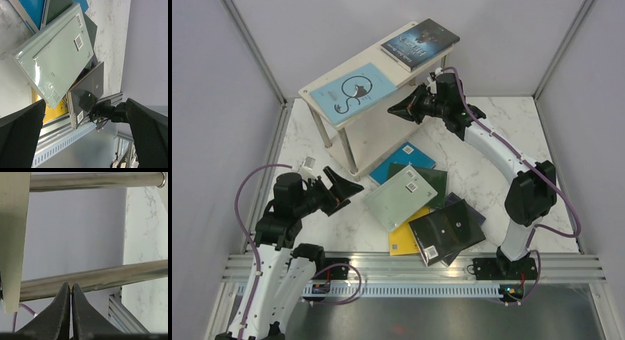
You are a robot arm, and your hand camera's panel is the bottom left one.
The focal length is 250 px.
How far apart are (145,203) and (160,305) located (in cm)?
24.3

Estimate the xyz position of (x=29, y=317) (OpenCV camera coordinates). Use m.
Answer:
(-0.169, 0.192, 0.769)

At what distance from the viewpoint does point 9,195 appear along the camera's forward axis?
3.86 inches

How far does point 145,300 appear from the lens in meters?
0.652

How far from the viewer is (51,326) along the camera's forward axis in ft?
0.267

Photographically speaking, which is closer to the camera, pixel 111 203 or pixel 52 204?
pixel 52 204

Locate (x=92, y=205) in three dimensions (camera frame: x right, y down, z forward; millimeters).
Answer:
(25, -149, 731)

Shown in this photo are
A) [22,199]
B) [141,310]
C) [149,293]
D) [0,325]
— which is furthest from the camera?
[0,325]

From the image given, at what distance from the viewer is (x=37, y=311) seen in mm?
775

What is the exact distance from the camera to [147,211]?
0.589m

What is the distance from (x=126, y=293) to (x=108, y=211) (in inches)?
9.93

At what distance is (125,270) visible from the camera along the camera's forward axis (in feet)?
1.060

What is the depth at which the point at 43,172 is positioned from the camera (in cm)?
64.9

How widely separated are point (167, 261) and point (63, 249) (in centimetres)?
43.1

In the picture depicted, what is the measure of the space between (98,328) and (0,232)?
0.232ft

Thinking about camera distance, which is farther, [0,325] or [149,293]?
[0,325]

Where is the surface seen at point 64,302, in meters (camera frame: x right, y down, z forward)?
(-0.008, 0.020, 0.107)

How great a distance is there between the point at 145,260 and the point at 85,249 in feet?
0.687

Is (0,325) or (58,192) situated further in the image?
(0,325)

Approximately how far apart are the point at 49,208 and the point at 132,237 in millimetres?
240

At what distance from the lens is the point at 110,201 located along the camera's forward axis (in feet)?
2.450

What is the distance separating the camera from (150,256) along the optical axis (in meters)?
0.606

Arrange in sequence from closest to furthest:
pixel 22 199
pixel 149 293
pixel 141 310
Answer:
1. pixel 22 199
2. pixel 149 293
3. pixel 141 310
